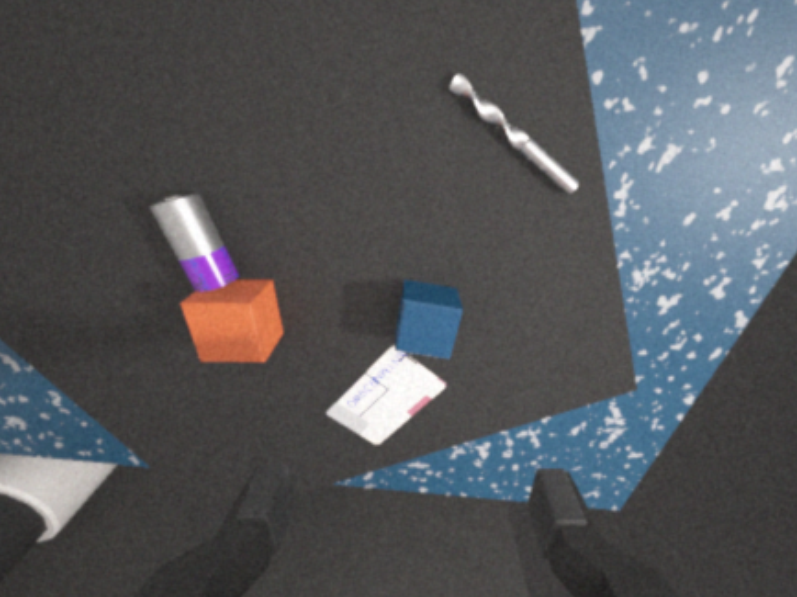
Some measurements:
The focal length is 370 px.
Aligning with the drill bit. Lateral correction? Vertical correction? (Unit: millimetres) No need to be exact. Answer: right 54 millimetres / up 97 millimetres
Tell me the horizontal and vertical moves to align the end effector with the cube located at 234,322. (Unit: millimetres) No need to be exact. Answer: left 104 millimetres / up 5 millimetres
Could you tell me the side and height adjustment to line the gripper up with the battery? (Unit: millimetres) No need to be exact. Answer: left 121 millimetres / up 48 millimetres
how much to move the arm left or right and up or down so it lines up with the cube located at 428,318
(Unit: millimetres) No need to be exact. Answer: right 9 millimetres / up 5 millimetres
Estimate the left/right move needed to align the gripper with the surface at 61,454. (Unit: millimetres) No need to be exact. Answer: left 311 millimetres
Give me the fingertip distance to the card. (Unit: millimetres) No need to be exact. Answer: around 167 millimetres
